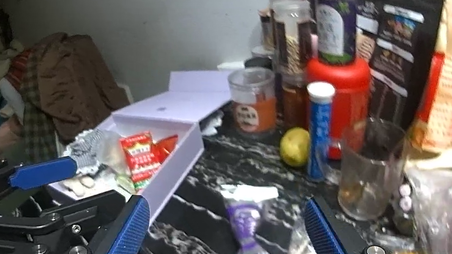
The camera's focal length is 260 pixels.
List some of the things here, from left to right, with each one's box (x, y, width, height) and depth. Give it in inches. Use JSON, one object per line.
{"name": "white cardboard box", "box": [97, 71, 133, 152], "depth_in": 24.5}
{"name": "red snack packet", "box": [119, 132, 42, 59], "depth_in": 16.4}
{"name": "red snack packet", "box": [155, 135, 23, 28], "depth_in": 17.9}
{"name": "clear jar with orange label", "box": [228, 68, 48, 70], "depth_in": 17.2}
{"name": "yellow lemon", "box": [280, 127, 30, 41], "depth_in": 15.0}
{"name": "red plastic jar", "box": [306, 58, 65, 102], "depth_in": 12.8}
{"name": "purple canister", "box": [307, 82, 29, 99], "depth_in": 11.7}
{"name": "clear glass mug", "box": [317, 118, 91, 103], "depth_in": 12.2}

